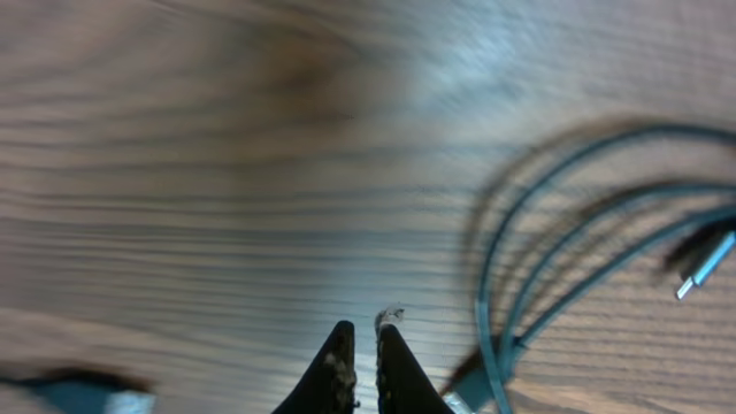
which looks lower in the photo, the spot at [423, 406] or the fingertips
the spot at [423, 406]
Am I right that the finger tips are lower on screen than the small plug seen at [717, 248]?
yes
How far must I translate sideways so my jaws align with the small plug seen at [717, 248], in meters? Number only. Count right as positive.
0.133
